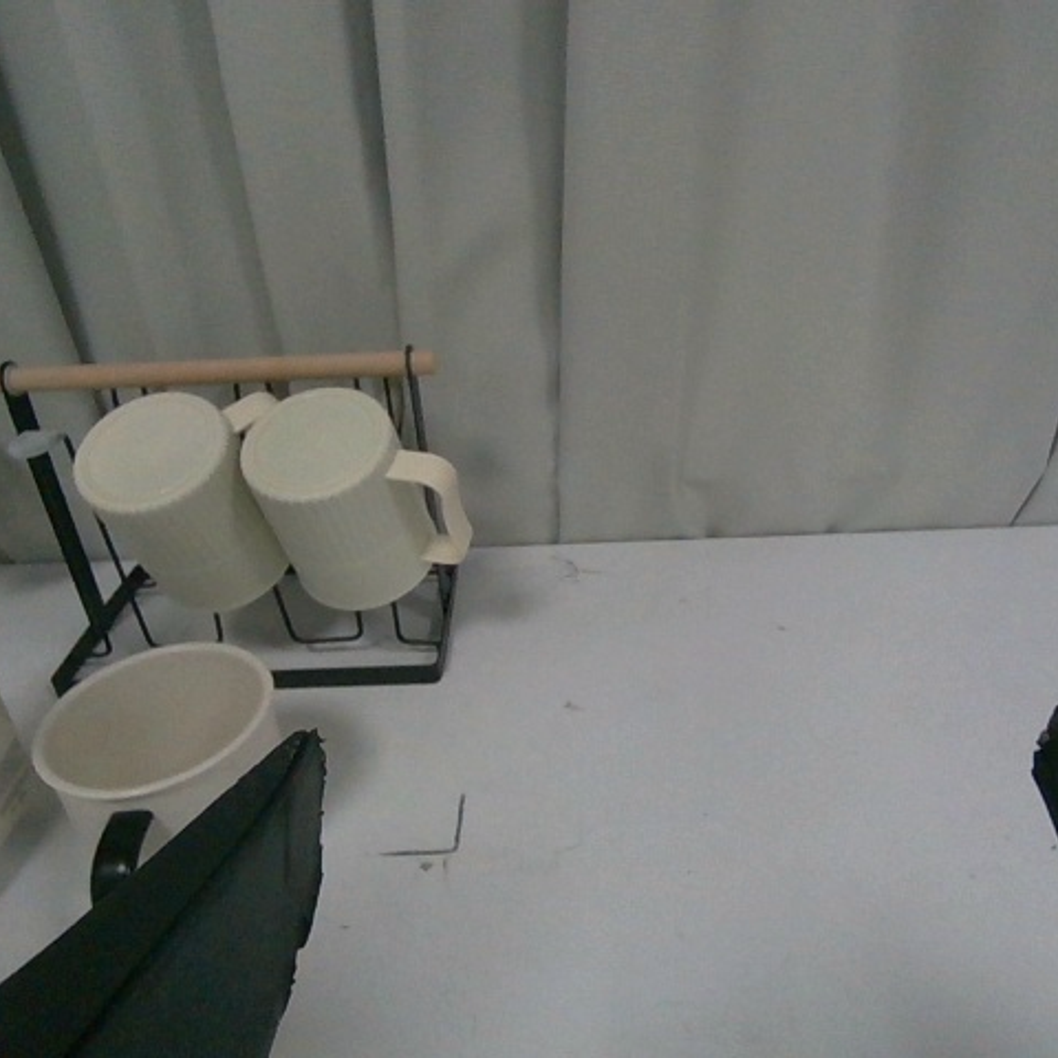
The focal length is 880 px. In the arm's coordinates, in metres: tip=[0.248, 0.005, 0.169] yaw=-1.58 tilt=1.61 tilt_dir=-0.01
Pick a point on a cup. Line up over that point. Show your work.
Cup: pixel (336, 483)
Spot straight below the gripper: below the picture
Gap right in the picture ≈ -0.124 m
Gap up in the picture ≈ 0.296 m
Picture right, in the arm's axes = (cos(yaw), sin(yaw)) = (cos(-1.58), sin(-1.58)) = (-0.009, -1.000)
Picture up, in the arm's axes = (-sin(yaw), cos(yaw)) = (1.000, -0.009)
Move = gap right × picture right + gap up × picture up = -0.124 × (-0.009, -1.000) + 0.296 × (1.000, -0.009) = (0.297, 0.121) m
Goal = tip + move = (0.248, 0.005) + (0.297, 0.121) = (0.545, 0.126) m
Distance to move = √(0.297² + 0.121²) = 0.321 m
Lined up before the move (within 0.02 m)? 0.321 ≥ 0.02, so no
